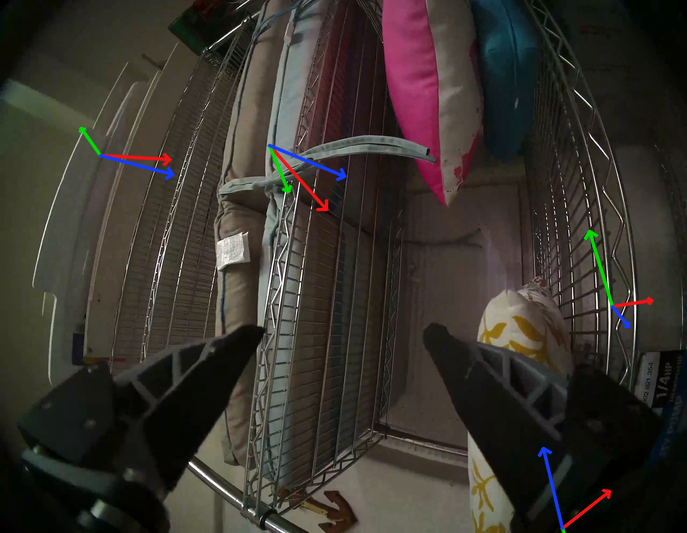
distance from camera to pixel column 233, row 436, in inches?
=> 16.3
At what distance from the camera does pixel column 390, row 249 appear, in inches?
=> 28.7
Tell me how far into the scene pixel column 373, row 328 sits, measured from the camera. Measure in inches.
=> 24.9
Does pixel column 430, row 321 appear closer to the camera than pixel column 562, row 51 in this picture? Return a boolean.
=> false
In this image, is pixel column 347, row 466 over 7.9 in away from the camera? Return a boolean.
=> true
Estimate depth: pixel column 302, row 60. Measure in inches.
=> 17.9
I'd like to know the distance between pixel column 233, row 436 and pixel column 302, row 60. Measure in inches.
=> 27.3
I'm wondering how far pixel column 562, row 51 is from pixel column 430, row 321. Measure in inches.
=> 28.5
